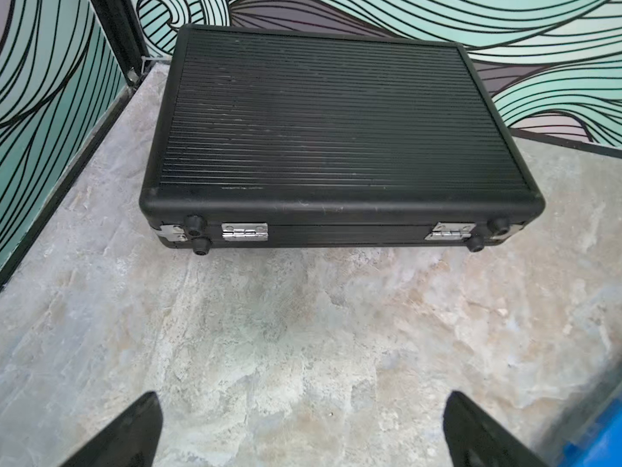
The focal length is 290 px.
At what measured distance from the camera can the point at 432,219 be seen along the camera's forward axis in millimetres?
217

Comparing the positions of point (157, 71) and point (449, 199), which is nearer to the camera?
point (449, 199)

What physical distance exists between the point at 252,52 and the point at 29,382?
0.298 metres

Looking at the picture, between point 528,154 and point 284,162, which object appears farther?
point 528,154

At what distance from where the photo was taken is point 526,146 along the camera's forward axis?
0.348 meters

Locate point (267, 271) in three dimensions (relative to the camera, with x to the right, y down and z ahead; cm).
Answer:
(-3.7, 3.0, 24.3)

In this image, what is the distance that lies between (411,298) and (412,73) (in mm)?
199

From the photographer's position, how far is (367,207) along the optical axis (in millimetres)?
206

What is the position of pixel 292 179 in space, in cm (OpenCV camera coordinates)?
(-1.4, -3.6, 21.0)

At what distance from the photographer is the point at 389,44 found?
0.300m

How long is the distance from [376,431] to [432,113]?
24.1cm

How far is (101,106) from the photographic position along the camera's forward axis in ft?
1.139

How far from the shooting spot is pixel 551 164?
337 millimetres

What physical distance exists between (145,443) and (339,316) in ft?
0.540

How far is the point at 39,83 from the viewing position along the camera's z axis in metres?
0.270

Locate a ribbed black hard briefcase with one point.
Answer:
[333,129]

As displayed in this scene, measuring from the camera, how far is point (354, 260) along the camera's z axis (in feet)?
0.841

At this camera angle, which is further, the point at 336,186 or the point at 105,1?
the point at 105,1
